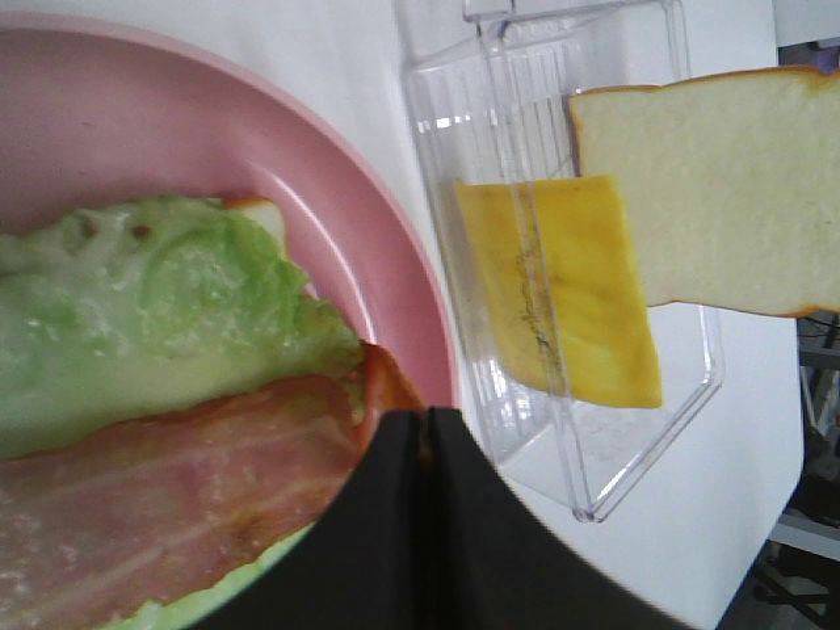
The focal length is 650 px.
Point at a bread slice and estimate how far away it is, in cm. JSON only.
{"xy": [725, 160], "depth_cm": 27.1}
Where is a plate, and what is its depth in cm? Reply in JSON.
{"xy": [118, 112], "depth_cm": 16.0}
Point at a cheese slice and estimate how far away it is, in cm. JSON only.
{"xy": [610, 357], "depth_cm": 21.7}
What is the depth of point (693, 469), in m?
0.44
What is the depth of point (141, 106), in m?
0.16
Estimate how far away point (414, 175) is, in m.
0.25
